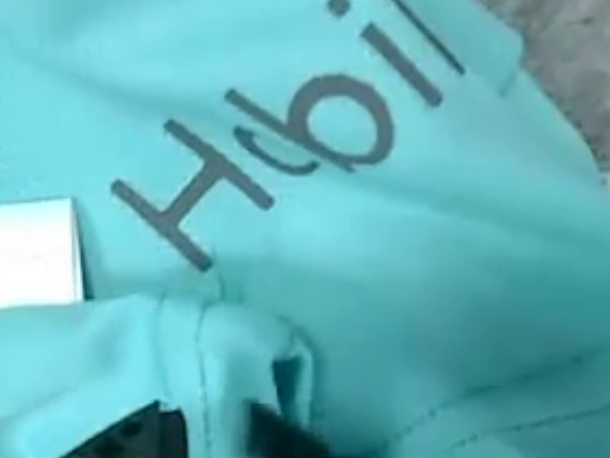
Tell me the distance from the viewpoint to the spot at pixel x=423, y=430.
14.5 cm from the camera.
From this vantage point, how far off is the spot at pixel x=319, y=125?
13.5 cm.
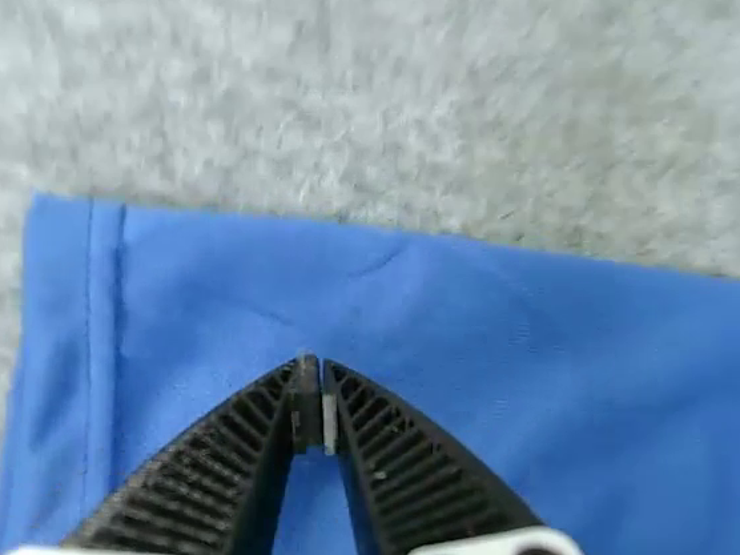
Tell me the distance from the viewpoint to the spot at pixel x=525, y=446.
14.5 cm from the camera.
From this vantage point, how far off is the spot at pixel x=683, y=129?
16.5 cm.
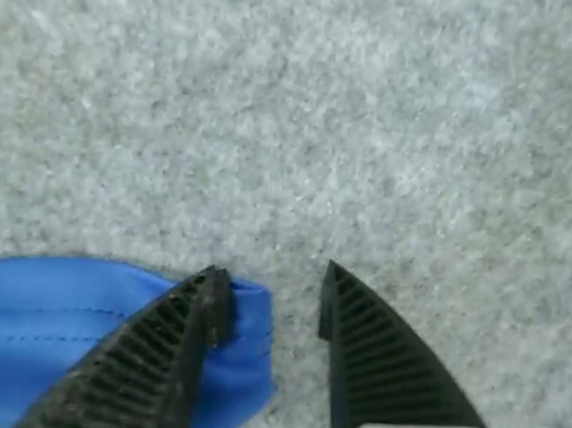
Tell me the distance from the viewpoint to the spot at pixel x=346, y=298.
11.4 cm from the camera.
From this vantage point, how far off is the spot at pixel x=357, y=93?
12.3 cm.
